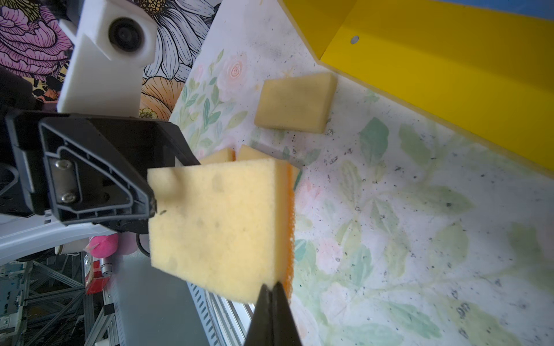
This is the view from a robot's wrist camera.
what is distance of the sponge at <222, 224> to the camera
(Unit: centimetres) About 9.9 cm
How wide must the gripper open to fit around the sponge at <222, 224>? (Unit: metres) About 0.066 m
